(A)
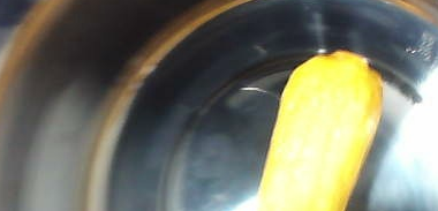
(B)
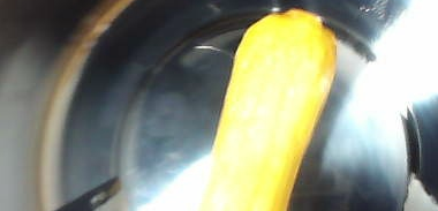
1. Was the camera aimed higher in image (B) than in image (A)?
no
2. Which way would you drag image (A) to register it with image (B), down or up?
up
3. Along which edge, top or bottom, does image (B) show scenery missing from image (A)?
bottom
